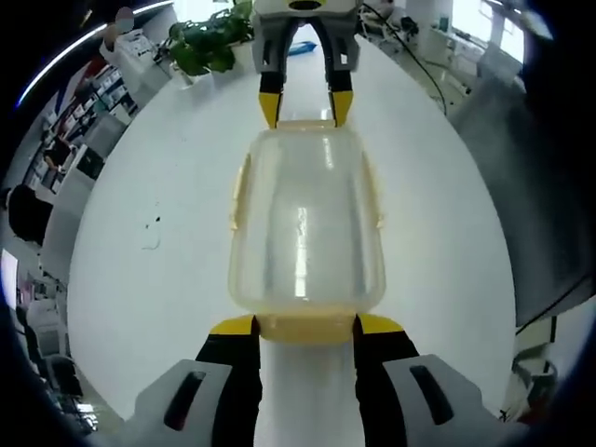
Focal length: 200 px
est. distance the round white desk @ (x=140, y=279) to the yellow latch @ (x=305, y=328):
12.6 inches
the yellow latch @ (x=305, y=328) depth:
4.3 inches
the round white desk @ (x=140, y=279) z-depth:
9.6 inches
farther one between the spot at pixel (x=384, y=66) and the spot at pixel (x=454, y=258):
the spot at pixel (x=384, y=66)
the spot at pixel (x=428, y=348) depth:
6.4 inches
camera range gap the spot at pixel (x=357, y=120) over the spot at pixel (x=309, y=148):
4.6 inches
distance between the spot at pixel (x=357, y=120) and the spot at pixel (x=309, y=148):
7.3 inches
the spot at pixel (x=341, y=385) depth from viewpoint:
6.4 inches
